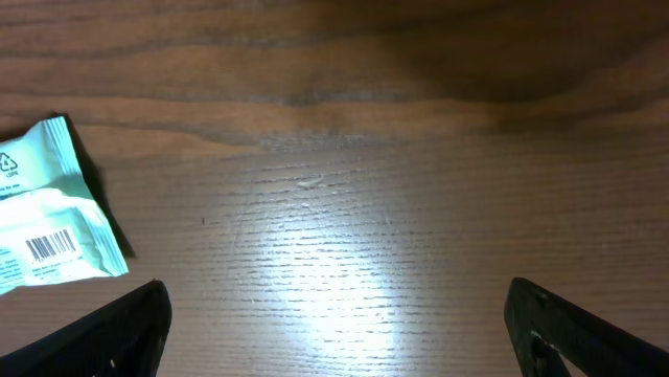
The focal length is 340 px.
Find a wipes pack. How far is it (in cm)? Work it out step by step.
Location: (59, 246)
Opposite edges: (39, 123), (63, 281)
Size in pixels = sqrt((63 - 39)^2 + (281 - 123)^2) = 160 px
Physical size: about 8.3 cm
Distance = focal length * physical size / size in pixels = 340 * 8.3 / 160 = 17.6 cm
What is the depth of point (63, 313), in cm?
20.8
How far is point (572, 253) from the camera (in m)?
0.158
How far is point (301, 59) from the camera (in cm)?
15.0
